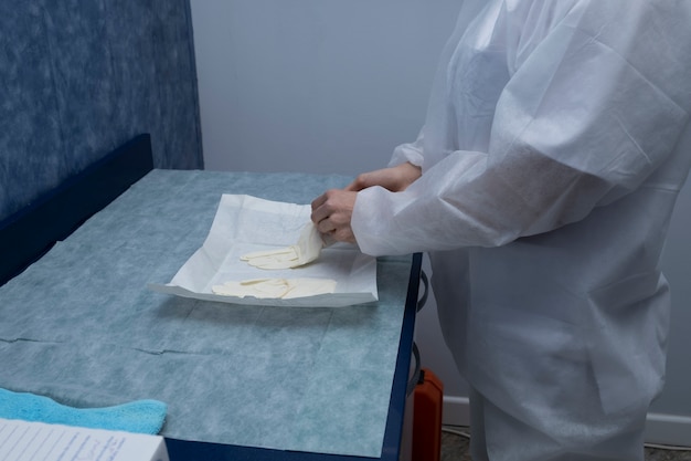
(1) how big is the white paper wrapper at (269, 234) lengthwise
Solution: Approx. 36 cm.
